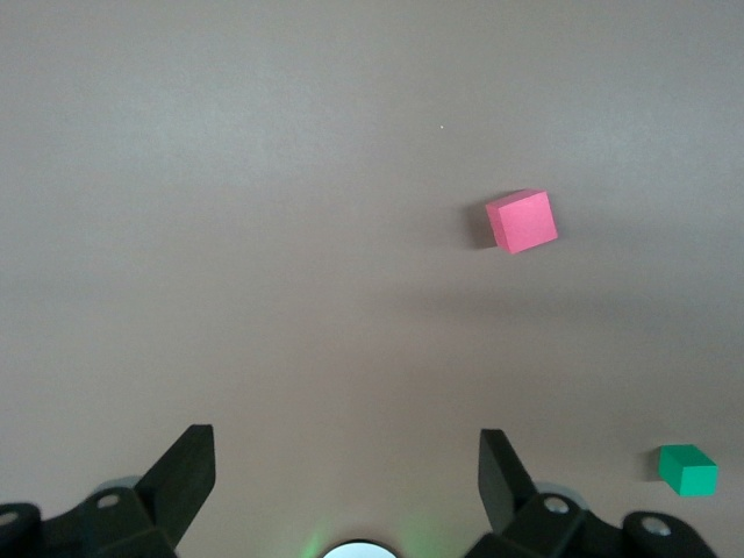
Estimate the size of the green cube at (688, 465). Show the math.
True span ≈ 7.0 cm
Edge pixels: (688, 445), (688, 495)
Span in pixels = 495 - 445 = 50 px
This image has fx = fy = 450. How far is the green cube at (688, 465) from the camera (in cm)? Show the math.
Distance from the camera = focal length · true span / span in pixels = 450 · 7.0 / 50 = 63.0 cm
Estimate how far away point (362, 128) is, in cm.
56.5
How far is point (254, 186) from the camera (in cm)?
58.2
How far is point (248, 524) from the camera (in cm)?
70.9
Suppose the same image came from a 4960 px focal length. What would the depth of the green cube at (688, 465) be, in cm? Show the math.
Distance from the camera = focal length · true span / span in pixels = 4960 · 7.0 / 50 = 694.4 cm
